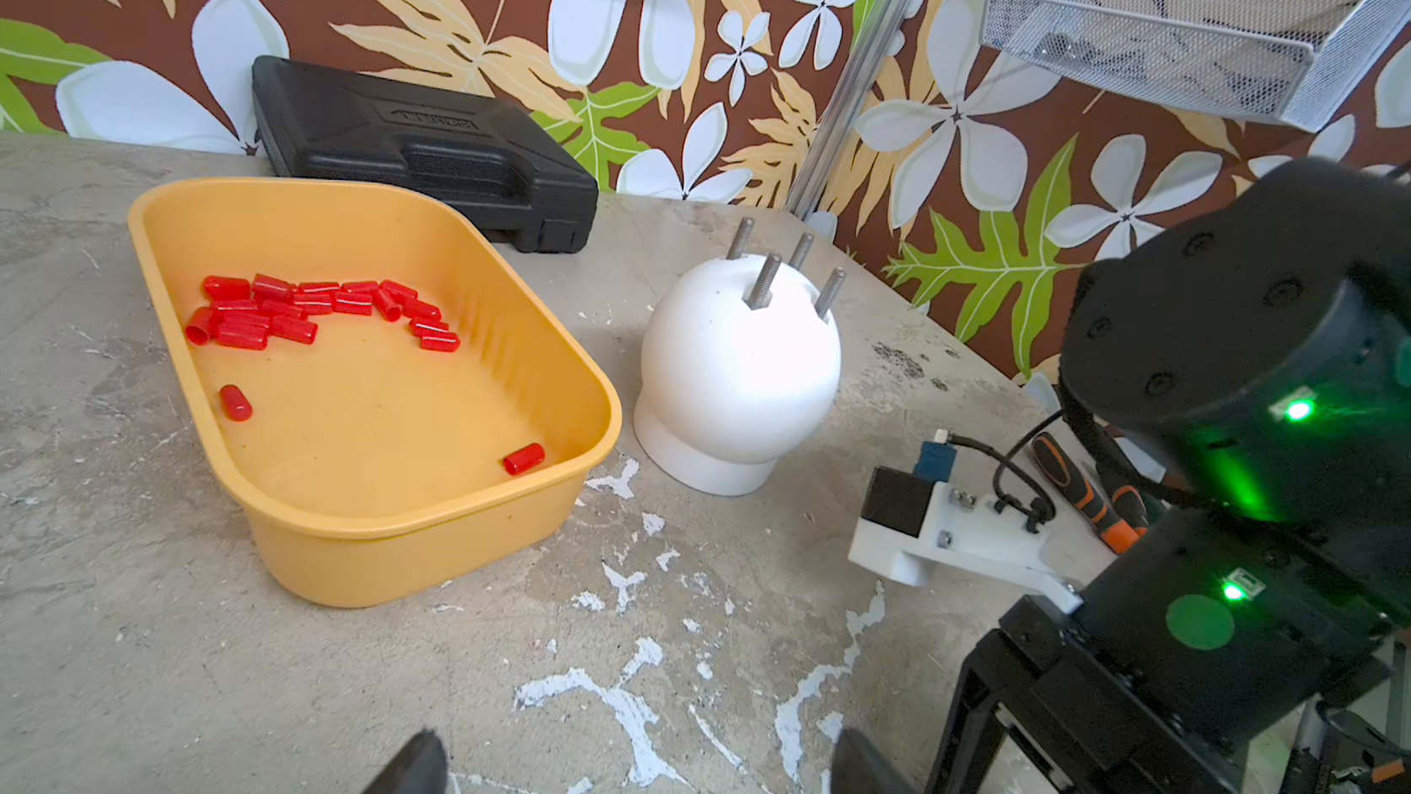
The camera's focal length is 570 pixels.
(1) Looking at the picture, what's the actual width of the yellow tray seen at [370, 484] in mm?
Solution: 169
(2) Give me the direct distance from the protruding screw seen at [771, 265] to the yellow tray seen at [370, 484]. [mm]
Solution: 220
(3) Depth to the yellow tray seen at [370, 484], please. [mm]
Solution: 273
(4) What's the z-distance of the protruding screw seen at [771, 265] from the camera in mm?
Solution: 285
